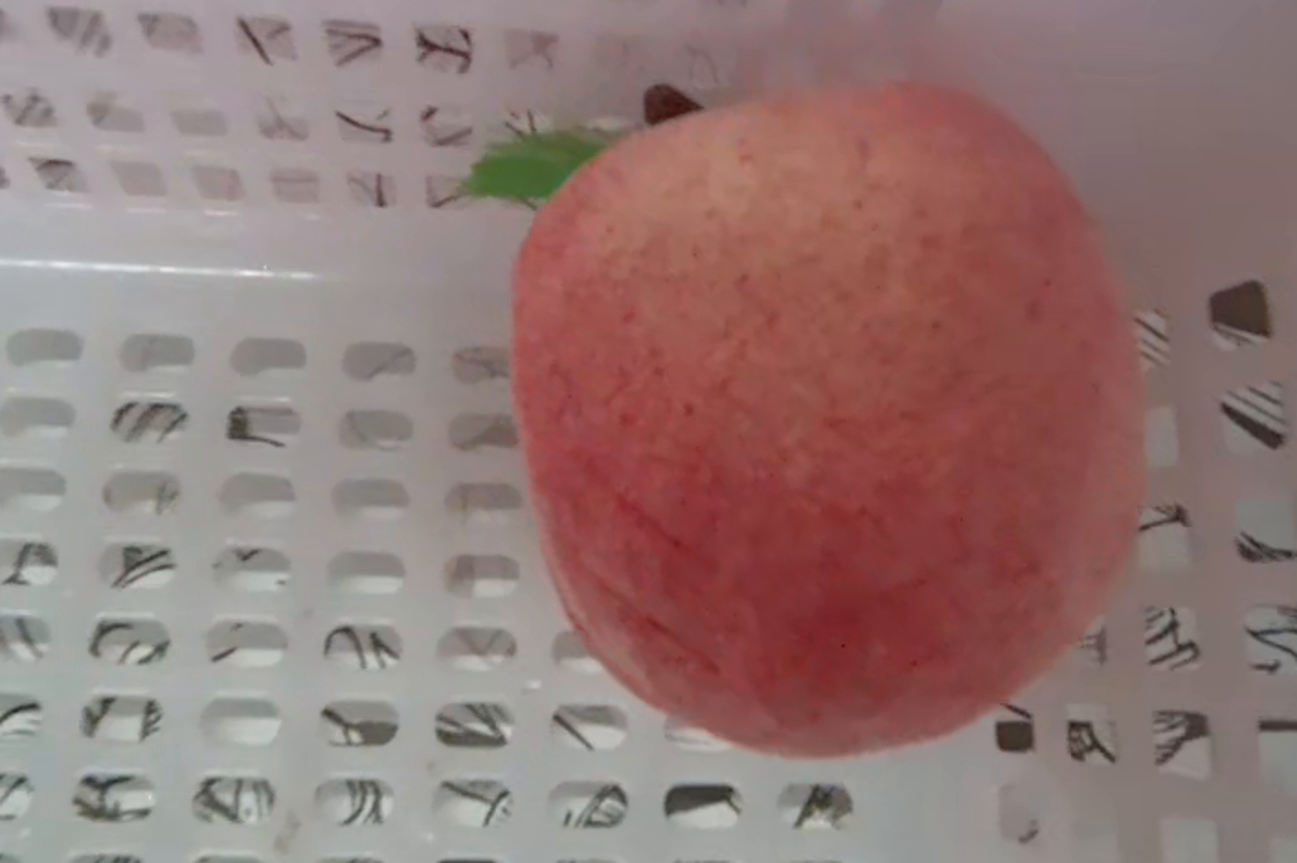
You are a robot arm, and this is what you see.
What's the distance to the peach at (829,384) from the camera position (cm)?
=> 11.1 cm
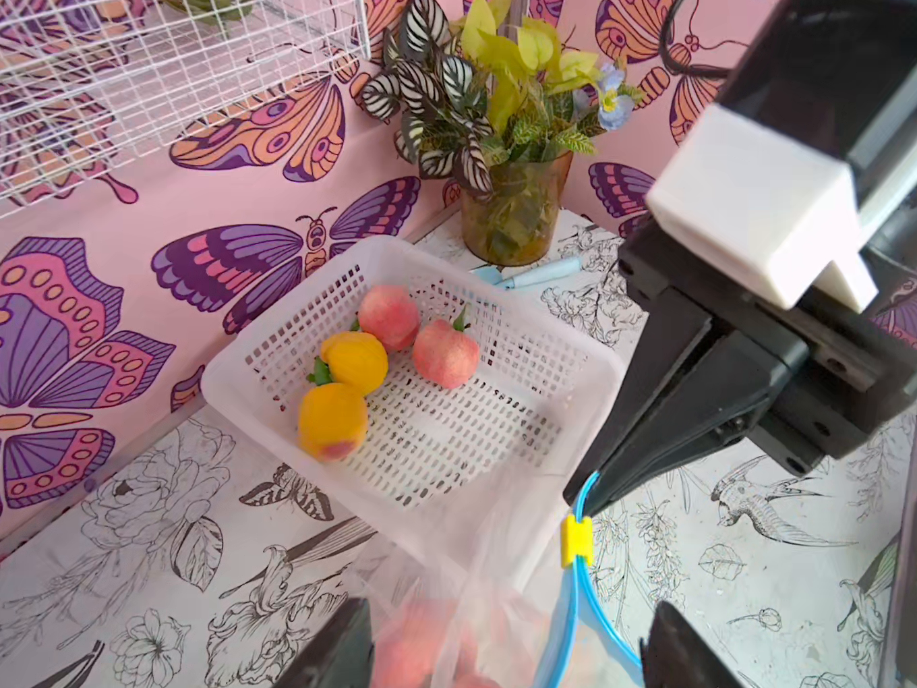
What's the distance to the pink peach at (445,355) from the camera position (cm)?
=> 49.9 cm
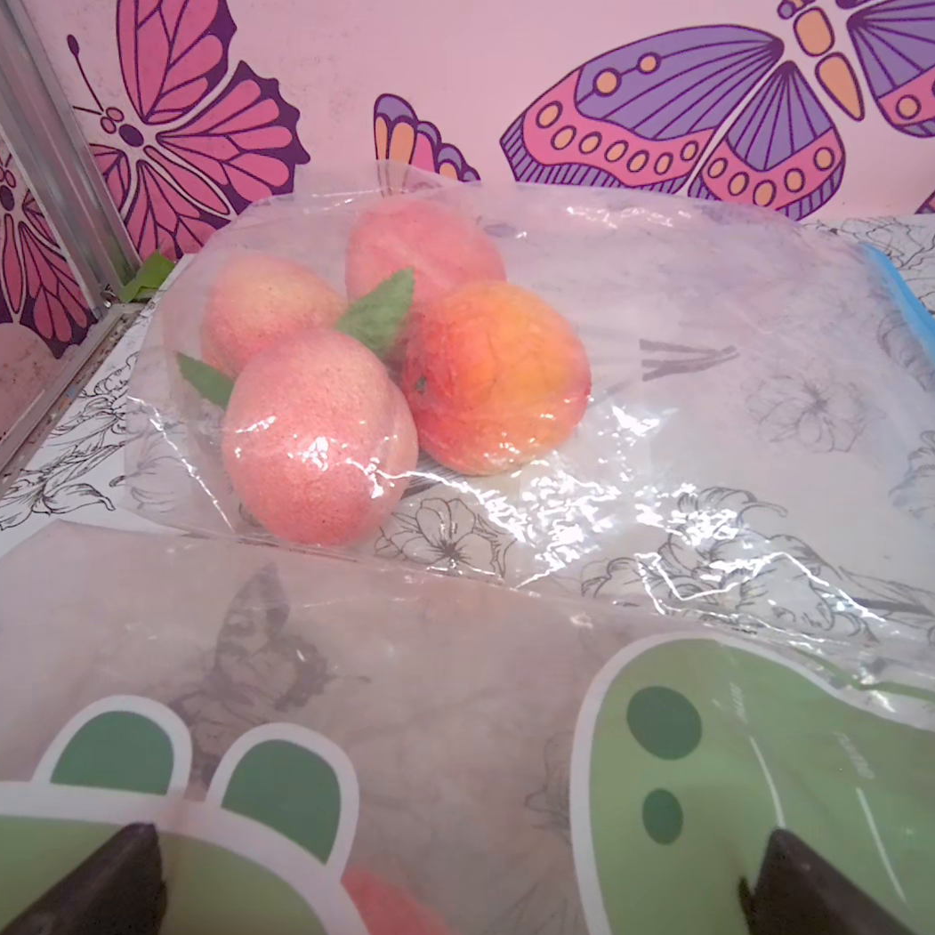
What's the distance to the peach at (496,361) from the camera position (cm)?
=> 20.9 cm
